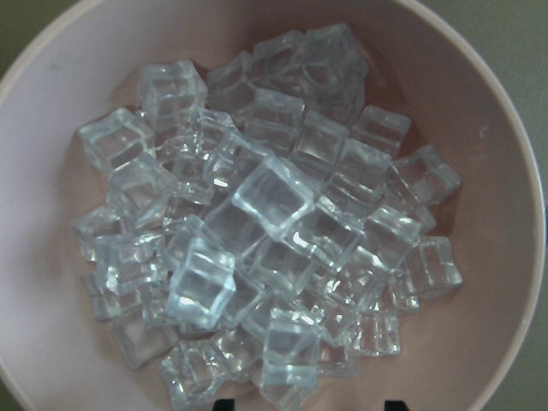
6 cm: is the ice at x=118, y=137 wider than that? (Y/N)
N
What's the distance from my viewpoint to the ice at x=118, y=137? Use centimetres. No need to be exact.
17 cm
